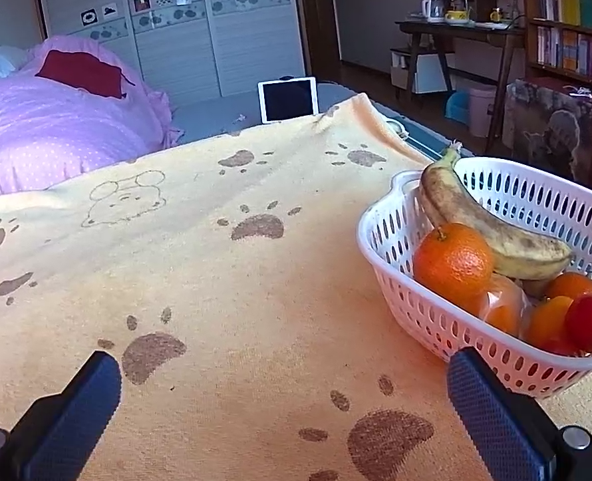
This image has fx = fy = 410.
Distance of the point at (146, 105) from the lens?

Around 1755 millimeters.

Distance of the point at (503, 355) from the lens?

Around 154 millimeters.

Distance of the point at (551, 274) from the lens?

Around 223 millimeters.

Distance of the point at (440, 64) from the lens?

Around 3033 millimeters.

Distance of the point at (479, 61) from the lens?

Around 2657 millimeters.

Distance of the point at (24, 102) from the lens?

Around 1056 millimeters.

